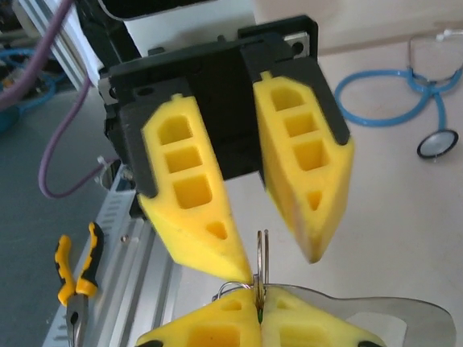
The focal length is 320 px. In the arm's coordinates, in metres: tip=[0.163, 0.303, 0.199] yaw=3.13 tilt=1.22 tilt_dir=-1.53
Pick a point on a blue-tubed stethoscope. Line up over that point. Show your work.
Blue-tubed stethoscope: at (440, 141)
Where the gripper would land: (260, 306)
Error right in the image ≈ 0.190 m
Error up in the image ≈ 0.257 m
Image right, in the arm's axes = (cos(yaw), sin(yaw)) = (cos(3.13), sin(3.13)) = (-1.000, 0.012)
Image up, in the arm's axes = (-sin(yaw), cos(yaw)) = (-0.012, -1.000)
Move = error right · image right + error up · image up = 0.190 · (-1.000, 0.012) + 0.257 · (-0.012, -1.000) = (-0.193, -0.255) m
Goal = tip + move = (0.163, 0.303) + (-0.193, -0.255) = (-0.030, 0.048) m
Length of the move = √((-0.193)² + (-0.255)²) = 0.320 m
Lined up to begin with (within 0.02 m)? 0.320 ≥ 0.02, so no
